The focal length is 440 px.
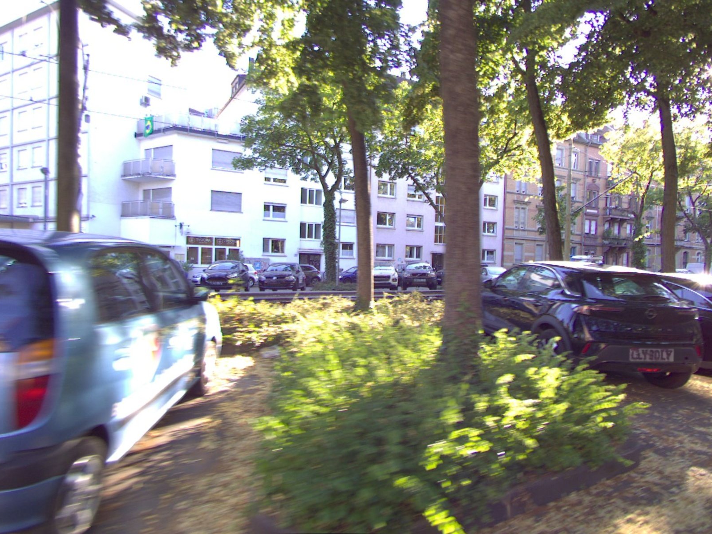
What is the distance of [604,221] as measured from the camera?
56.4 meters

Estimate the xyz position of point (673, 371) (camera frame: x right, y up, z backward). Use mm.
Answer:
(3985, -1258, -5711)

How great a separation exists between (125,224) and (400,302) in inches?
1109

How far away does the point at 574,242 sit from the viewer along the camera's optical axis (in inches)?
2113

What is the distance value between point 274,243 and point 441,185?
36.8 m

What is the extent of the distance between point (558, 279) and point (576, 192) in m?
53.6

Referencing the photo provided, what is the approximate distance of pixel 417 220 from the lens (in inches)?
1743

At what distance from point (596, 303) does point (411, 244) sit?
37134 millimetres

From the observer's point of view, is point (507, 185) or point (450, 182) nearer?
point (450, 182)

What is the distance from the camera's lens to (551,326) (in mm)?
5868

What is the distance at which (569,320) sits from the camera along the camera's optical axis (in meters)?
5.47

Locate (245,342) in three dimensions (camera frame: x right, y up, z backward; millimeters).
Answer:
(-1618, -1058, -6305)

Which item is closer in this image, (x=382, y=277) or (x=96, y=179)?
(x=382, y=277)

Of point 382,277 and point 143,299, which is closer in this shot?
point 143,299

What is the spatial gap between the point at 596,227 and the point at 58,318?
2438 inches

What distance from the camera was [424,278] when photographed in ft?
78.0

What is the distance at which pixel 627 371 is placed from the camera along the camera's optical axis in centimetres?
644

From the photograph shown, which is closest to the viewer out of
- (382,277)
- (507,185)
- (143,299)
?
(143,299)

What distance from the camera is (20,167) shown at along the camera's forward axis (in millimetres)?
33322

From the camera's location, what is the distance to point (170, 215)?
3095cm

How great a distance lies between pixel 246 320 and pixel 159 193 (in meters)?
28.8

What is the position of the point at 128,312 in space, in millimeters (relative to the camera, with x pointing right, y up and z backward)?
(-1575, -301, -2946)

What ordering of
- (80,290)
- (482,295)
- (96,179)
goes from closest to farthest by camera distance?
(80,290), (482,295), (96,179)
